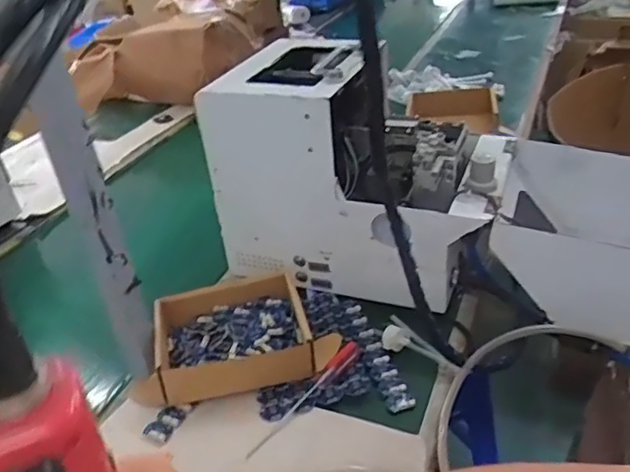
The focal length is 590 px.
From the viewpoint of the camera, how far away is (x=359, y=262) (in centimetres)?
72.1

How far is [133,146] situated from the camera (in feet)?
4.104

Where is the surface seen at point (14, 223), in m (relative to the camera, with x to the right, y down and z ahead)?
(-0.519, -0.021, 1.022)

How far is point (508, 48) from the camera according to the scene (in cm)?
197.1

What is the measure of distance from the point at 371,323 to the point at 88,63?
0.998 meters

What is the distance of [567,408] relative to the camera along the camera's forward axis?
4.908ft

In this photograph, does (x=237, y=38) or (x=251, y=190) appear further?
(x=237, y=38)

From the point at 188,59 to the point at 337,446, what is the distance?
986 mm

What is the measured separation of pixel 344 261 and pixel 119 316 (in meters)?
0.269

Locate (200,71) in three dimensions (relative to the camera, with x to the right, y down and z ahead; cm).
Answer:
(-25.3, -36.5, 130.8)

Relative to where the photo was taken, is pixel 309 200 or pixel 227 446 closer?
pixel 227 446

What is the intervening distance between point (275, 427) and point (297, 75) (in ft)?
1.315

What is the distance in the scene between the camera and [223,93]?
65.7cm

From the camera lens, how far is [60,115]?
0.511m

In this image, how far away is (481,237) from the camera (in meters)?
0.655

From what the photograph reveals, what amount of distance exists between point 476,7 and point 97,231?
2353 mm

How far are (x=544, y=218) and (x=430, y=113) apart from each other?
485 mm

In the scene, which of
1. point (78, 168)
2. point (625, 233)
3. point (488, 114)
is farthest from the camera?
point (488, 114)

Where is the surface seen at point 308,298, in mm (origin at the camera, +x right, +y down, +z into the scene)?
(-9, 80, 758)

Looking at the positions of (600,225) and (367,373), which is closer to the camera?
(367,373)

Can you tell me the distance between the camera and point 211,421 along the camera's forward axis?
23.98 inches

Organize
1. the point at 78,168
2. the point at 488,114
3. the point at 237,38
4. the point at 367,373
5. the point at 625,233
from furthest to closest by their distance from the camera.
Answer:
the point at 237,38, the point at 488,114, the point at 625,233, the point at 367,373, the point at 78,168

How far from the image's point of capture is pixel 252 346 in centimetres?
65.0
